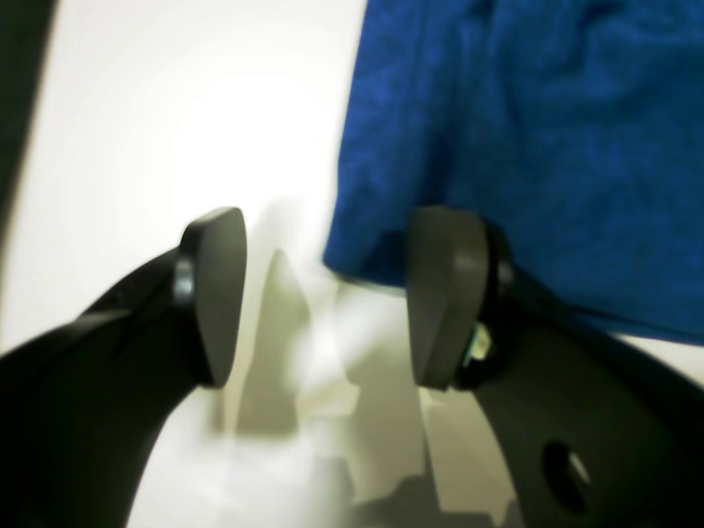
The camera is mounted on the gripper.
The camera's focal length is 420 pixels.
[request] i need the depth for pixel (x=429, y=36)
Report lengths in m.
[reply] 0.129 m
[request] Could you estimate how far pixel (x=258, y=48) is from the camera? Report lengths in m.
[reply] 0.138 m
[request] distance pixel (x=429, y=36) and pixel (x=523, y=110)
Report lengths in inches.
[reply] 1.4 in
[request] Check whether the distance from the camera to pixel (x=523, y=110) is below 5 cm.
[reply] No
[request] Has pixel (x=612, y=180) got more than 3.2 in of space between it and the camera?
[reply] Yes
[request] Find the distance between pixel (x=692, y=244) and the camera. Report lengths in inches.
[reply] 4.9 in
